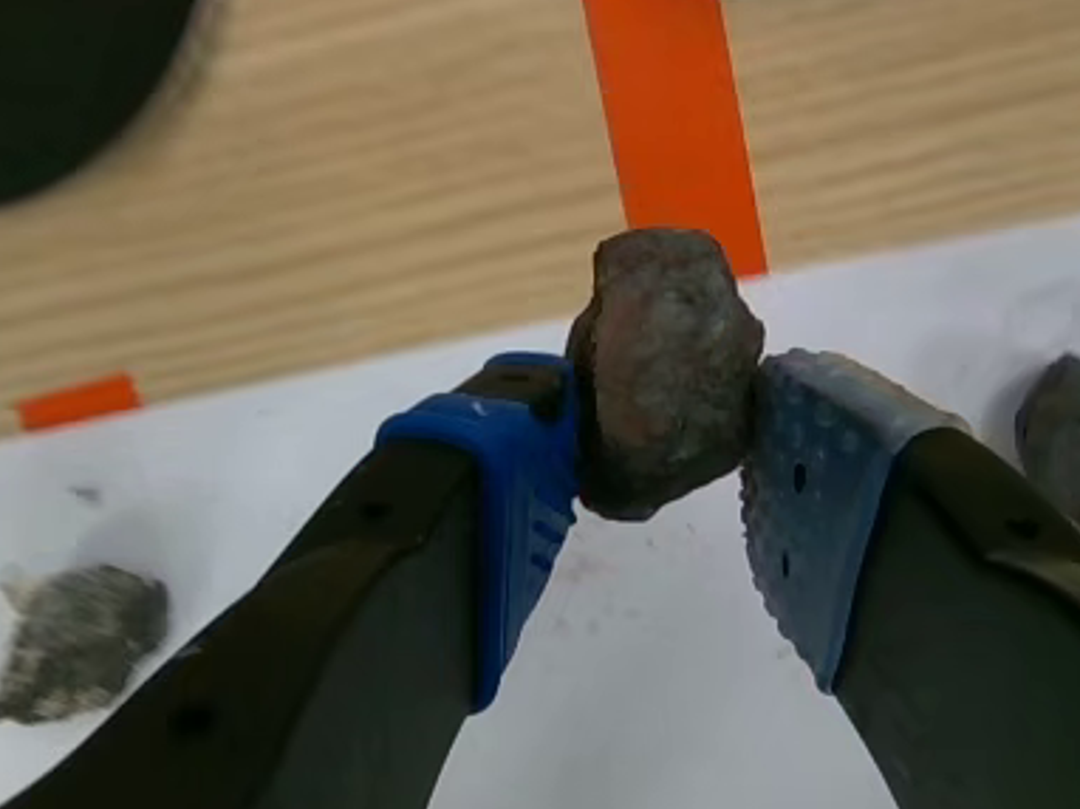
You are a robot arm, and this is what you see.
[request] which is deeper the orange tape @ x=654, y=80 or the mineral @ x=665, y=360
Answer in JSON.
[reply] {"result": "orange tape"}
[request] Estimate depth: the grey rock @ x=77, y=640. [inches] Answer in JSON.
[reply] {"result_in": 7}
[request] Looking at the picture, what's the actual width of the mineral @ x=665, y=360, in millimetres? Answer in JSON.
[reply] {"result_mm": 22}
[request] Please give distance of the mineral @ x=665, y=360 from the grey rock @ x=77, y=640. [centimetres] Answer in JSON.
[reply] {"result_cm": 10}
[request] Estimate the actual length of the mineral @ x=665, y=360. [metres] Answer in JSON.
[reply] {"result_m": 0.03}
